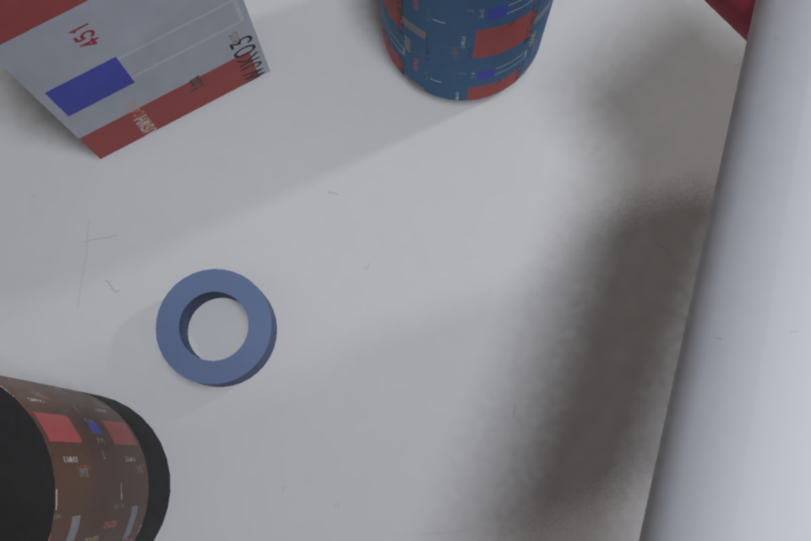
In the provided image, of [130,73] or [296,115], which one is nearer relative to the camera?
[130,73]

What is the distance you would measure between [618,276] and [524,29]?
13.0 cm

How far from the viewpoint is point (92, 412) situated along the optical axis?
405 millimetres

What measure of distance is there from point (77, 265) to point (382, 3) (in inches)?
7.57

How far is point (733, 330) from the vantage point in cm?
20.9

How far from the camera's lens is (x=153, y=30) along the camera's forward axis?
16.44 inches

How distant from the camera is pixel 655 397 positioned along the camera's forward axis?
48.2 centimetres

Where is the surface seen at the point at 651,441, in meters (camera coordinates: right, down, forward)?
(0.115, 0.080, 0.479)

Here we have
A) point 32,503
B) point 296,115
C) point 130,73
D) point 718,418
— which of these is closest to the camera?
point 718,418

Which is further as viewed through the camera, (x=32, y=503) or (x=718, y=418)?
(x=32, y=503)

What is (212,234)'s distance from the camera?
498 mm

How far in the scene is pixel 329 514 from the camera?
47.4 cm

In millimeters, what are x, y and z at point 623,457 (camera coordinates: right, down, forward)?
(101, 87, 477)

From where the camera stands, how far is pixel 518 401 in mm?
483

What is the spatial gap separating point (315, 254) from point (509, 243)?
0.309 feet

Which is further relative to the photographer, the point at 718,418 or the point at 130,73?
the point at 130,73

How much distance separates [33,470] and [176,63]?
21.0 cm

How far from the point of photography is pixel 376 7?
0.519 m

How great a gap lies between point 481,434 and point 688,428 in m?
0.281

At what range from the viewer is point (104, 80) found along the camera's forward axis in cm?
43.5

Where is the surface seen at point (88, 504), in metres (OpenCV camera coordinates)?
(-0.110, 0.081, 0.357)

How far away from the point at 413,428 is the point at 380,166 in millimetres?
128

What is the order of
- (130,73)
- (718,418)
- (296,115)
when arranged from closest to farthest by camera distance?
(718,418), (130,73), (296,115)
